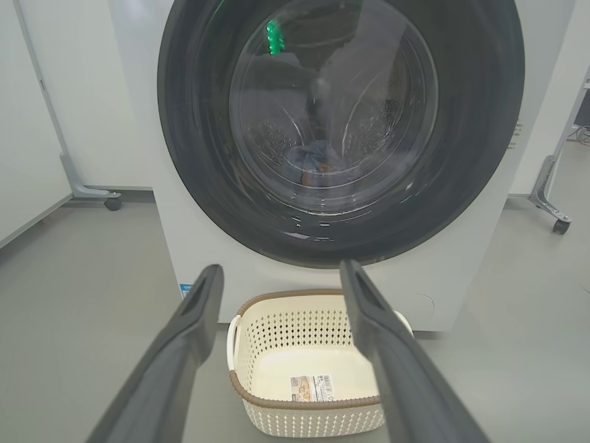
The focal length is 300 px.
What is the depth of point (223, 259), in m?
0.564
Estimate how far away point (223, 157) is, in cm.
46.2
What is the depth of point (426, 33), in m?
0.364
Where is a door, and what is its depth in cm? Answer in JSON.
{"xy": [471, 153], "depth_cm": 40.7}
